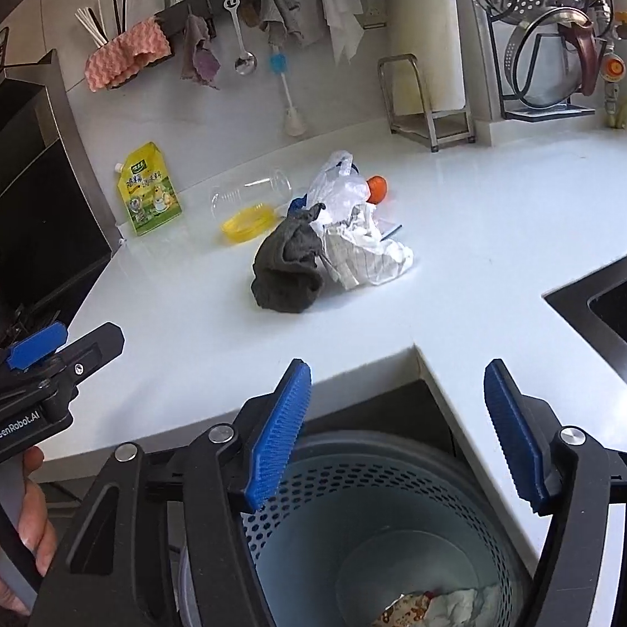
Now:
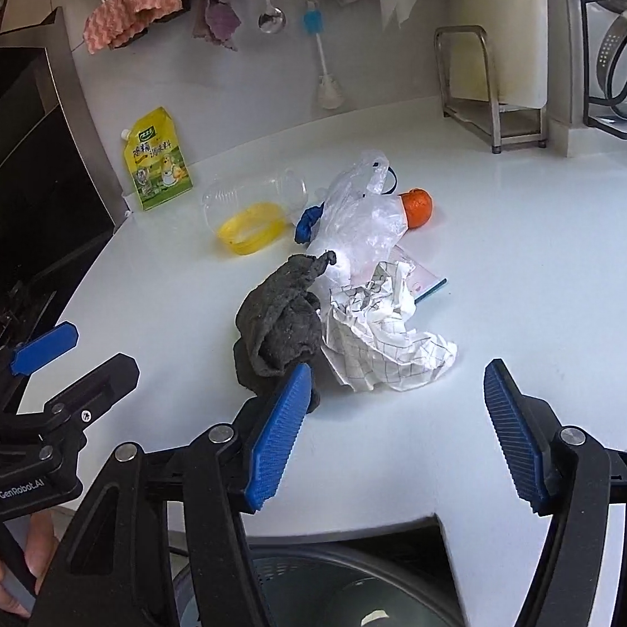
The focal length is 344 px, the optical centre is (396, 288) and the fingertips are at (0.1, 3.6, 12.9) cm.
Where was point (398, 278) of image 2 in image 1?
[367, 212]
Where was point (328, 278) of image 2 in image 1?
[319, 223]
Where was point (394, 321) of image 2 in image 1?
[367, 237]
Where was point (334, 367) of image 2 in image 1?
[330, 267]
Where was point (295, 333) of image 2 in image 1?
[304, 244]
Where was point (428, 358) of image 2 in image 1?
[394, 253]
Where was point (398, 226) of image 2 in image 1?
[364, 193]
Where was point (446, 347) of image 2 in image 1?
[404, 250]
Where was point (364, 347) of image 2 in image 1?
[350, 246]
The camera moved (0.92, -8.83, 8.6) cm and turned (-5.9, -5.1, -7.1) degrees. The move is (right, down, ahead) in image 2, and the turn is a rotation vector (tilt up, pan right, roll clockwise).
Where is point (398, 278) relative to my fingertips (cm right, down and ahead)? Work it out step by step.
Same point in image 1: (367, 212)
Lens distortion: small
With the camera's turn undone = (367, 212) rotated by (5.9, 5.1, 7.1) degrees = (409, 173)
Parallax in y = 173 - 278 = -105 px
Pixels from centre = 173 - 288 = -115 px
Depth = (focal length * move down - pixels from centre * move ahead) / parallax = (344 * (-8.83) - (-115) * 8.6) / (-105) = (-3037.52 - (-989)) / (-105) = -2048.52 / (-105) = 19.5 cm
Right of the camera = (x - centre x) * depth / focal length = (398 - 396) * 19.5 / 344 = 0.1 cm
Down from the camera = (y - centre y) * depth / focal length = (278 - 288) * 19.5 / 344 = -0.6 cm
Offset = (right, down, depth) - fingertips = (0.1, -0.6, 19.5) - (0.1, 3.6, 12.9) = (0.0, -4.2, 6.6) cm
Would the fingertips close on that exact spot? no
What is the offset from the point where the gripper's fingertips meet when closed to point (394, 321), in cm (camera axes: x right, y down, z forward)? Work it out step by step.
Same point in image 1: (367, 237)
Lens distortion: small
With the camera's turn undone = (367, 237) rotated by (5.9, 5.1, 7.1) degrees = (406, 199)
Parallax in y = 199 - 321 = -122 px
Pixels from centre = 199 - 288 = -89 px
Depth = (focal length * move down - pixels from centre * move ahead) / parallax = (344 * (-8.83) - (-89) * 8.6) / (-122) = (-3037.52 - (-765.4)) / (-122) = -2272.12 / (-122) = 18.6 cm
Right of the camera = (x - centre x) * depth / focal length = (394 - 396) * 18.6 / 344 = -0.1 cm
Down from the camera = (y - centre y) * depth / focal length = (321 - 288) * 18.6 / 344 = 1.8 cm
Offset = (right, down, depth) - fingertips = (-0.1, 1.8, 18.6) - (0.1, 3.6, 12.9) = (-0.2, -1.8, 5.7) cm
Would the fingertips close on that exact spot? no
